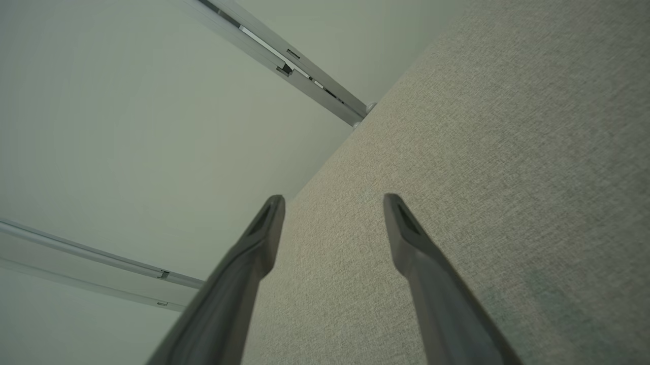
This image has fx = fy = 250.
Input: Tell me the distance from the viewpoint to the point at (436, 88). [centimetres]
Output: About 25.3 cm from the camera.
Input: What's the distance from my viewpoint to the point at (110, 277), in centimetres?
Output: About 81.0 cm from the camera.
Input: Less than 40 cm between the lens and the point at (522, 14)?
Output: Yes
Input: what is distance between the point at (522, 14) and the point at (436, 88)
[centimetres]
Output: I'd say 8.8 cm.
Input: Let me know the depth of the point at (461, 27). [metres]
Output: About 0.273 m.
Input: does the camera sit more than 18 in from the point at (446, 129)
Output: No
